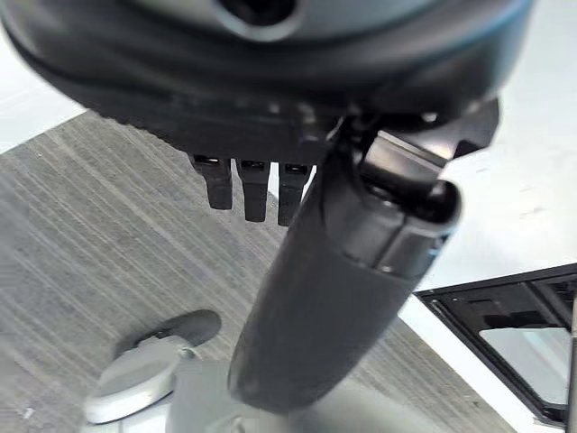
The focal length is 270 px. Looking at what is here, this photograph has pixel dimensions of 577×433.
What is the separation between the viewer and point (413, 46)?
40 millimetres

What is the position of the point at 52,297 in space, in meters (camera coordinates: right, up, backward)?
(-0.434, -0.125, -0.479)

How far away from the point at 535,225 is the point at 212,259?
2.005 ft

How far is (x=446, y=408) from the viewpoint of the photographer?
0.76m

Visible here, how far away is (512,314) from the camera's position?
23.36 inches

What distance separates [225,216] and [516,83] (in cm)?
58.2

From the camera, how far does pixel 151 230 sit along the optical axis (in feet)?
1.94

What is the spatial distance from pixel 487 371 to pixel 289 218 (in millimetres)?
1004

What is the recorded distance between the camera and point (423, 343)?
811 millimetres

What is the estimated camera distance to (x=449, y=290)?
0.66 meters

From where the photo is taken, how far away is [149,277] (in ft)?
1.84

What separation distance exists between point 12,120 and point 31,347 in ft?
1.34

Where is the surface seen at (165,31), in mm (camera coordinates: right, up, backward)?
(-20, 29, -40)

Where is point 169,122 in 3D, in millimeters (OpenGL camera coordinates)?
(-28, 22, -59)

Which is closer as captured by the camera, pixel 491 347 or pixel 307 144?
pixel 307 144

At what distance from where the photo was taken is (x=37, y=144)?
0.55m

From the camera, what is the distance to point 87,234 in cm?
53.6

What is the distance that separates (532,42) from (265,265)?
1.940 ft

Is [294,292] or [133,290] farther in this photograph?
[133,290]

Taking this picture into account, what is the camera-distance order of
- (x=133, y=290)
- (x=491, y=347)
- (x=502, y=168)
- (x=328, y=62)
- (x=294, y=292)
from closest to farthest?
(x=328, y=62) < (x=294, y=292) < (x=502, y=168) < (x=133, y=290) < (x=491, y=347)

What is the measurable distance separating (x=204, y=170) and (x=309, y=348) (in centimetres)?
8.8

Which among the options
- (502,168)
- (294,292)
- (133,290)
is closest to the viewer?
(294,292)
